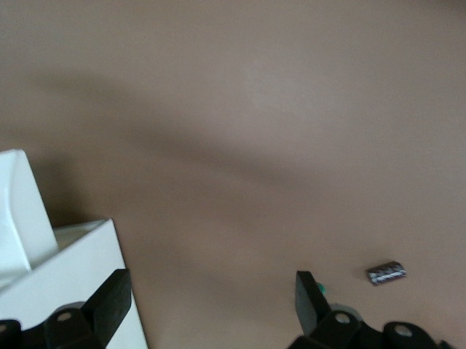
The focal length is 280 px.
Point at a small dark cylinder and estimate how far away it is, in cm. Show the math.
Pixel: (385, 272)
Edges: (368, 278), (403, 267)
Size in pixels = √((403 − 368)² + (278 − 267)²) = 37 px
True size ≈ 6.9 cm
Depth = focal length × true size ÷ size in pixels = 280 × 6.9 ÷ 37 = 52.2 cm
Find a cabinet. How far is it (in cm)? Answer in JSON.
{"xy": [44, 262], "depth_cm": 39.5}
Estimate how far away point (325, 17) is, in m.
0.474
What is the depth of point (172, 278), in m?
0.591
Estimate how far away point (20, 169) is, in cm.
40.3
